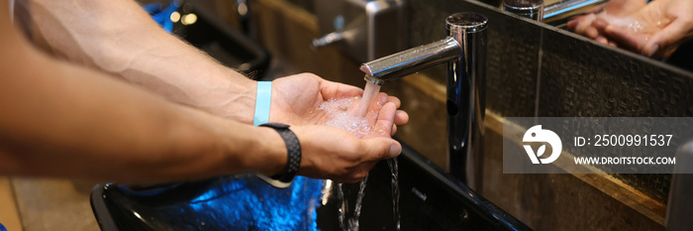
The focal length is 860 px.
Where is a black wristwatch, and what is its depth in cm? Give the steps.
Position in the image: (290, 156)
Endpoints: (285, 186), (286, 125)
Apparent size = sqrt((286 - 285)^2 + (186 - 125)^2) = 61 px
True size: about 6.2 cm
Distance = focal length * true size / apparent size = 860 * 6.2 / 61 = 87.4 cm
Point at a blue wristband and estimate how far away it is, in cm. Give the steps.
Position in the image: (262, 102)
Endpoints: (259, 124), (265, 81)
Apparent size = sqrt((265 - 259)^2 + (124 - 81)^2) = 43 px
True size: about 5.3 cm
Distance = focal length * true size / apparent size = 860 * 5.3 / 43 = 106.0 cm
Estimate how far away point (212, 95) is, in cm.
103.5
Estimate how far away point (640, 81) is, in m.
0.948
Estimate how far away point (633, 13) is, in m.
0.998
